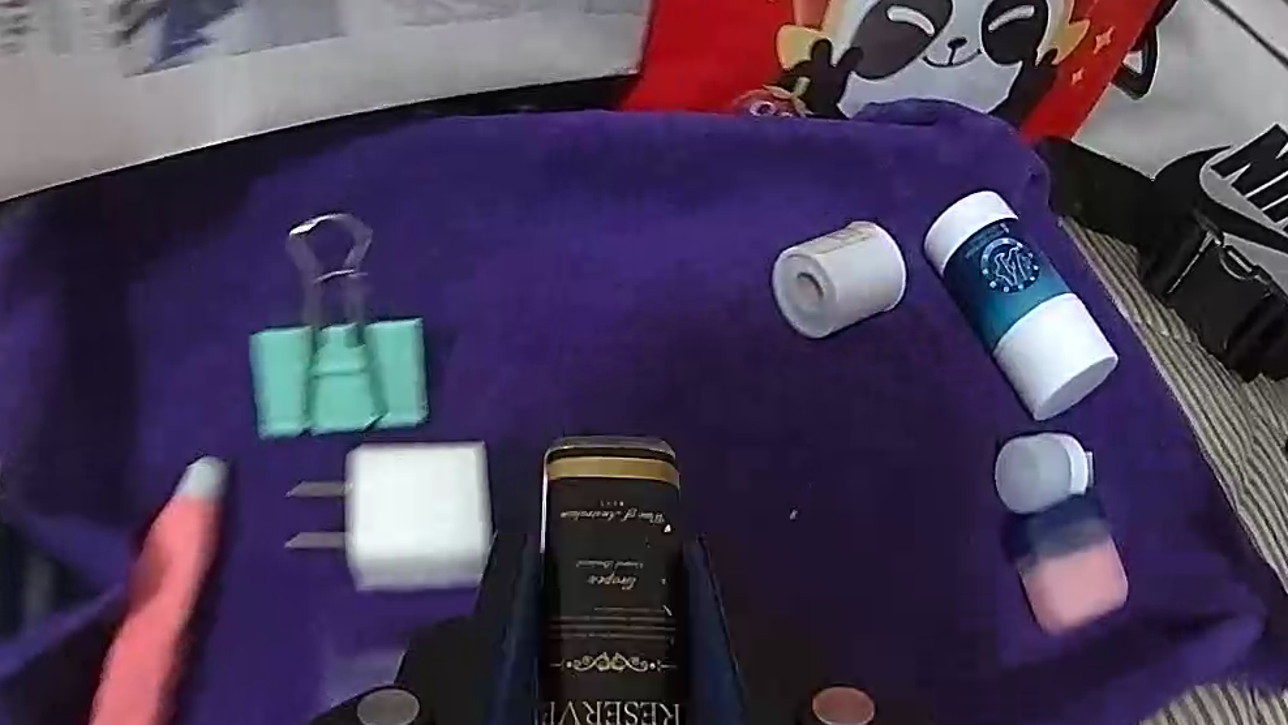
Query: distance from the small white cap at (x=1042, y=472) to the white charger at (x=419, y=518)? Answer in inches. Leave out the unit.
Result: 7
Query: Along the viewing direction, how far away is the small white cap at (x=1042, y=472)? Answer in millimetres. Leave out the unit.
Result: 203
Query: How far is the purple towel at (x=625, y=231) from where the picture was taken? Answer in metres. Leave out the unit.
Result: 0.25
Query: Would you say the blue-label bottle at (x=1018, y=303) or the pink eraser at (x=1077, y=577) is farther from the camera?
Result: blue-label bottle
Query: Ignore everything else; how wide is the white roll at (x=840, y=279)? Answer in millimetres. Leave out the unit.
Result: 28
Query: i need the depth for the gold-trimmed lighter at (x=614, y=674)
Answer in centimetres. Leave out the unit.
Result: 11
